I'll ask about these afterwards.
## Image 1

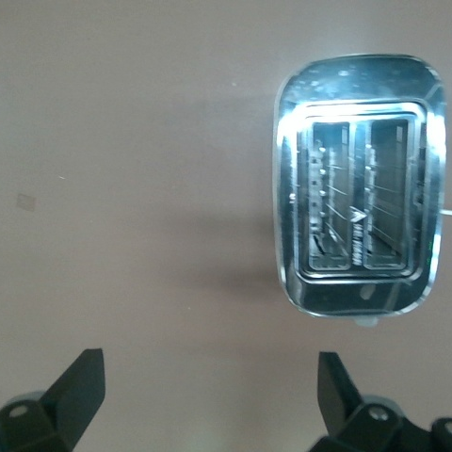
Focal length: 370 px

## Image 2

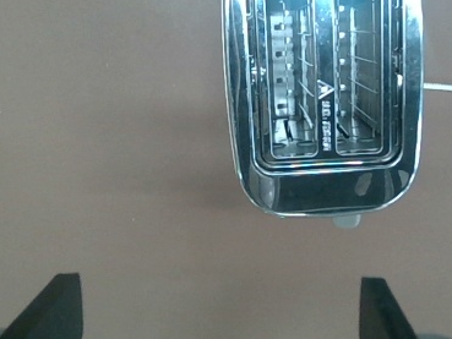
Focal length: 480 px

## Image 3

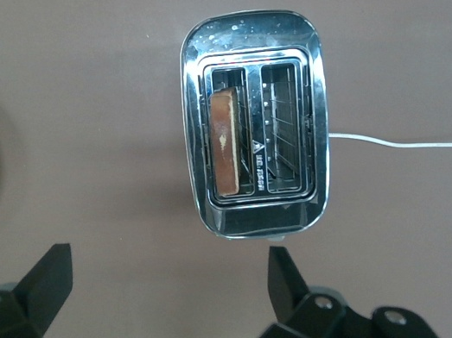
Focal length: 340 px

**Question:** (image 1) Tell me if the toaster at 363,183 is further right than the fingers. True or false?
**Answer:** true

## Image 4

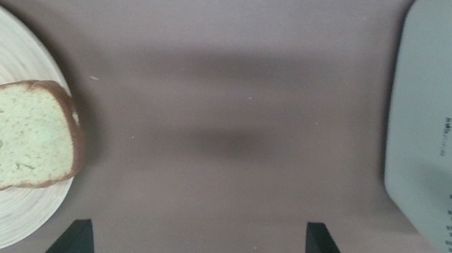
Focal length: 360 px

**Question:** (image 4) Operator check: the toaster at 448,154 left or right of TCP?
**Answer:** right

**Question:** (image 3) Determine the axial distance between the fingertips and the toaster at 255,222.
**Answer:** 0.206 m

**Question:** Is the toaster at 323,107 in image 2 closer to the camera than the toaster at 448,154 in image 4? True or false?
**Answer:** false

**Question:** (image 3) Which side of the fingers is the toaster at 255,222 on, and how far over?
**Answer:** right by 0.080 m

